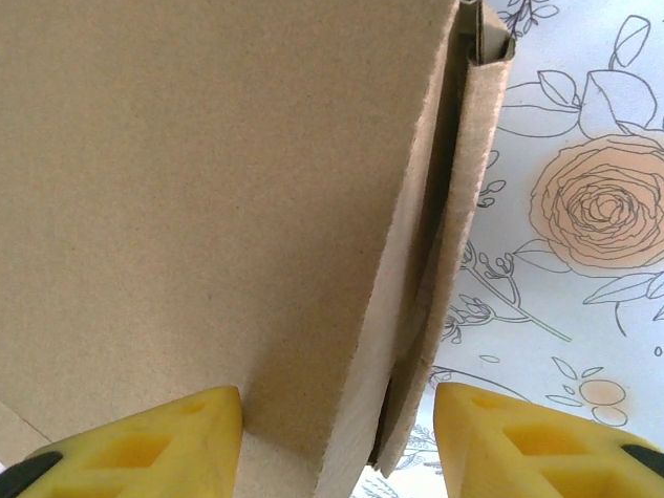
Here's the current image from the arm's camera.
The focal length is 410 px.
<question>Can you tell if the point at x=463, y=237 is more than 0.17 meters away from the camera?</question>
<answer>no</answer>
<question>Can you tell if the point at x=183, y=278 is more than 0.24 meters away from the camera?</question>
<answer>no</answer>
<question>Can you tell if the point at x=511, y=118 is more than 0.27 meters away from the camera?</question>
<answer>no</answer>
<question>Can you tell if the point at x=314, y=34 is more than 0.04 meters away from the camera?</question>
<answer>yes</answer>
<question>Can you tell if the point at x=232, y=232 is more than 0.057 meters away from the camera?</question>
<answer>yes</answer>
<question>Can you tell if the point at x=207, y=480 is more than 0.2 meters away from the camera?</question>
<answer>no</answer>
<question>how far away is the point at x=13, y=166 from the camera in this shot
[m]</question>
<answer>0.130 meters</answer>
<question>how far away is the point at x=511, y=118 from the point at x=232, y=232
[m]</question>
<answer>0.079 meters</answer>
